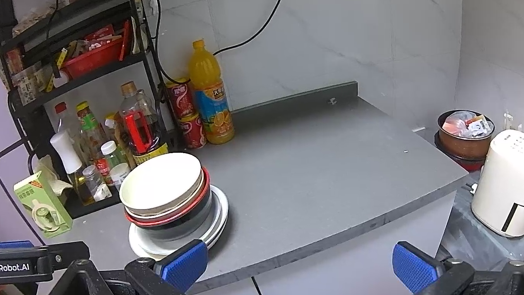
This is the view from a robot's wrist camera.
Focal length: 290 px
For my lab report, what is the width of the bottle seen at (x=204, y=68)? 0.078 m
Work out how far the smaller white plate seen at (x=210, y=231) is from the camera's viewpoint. 0.450 m
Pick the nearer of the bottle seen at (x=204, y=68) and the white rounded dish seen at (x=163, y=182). The white rounded dish
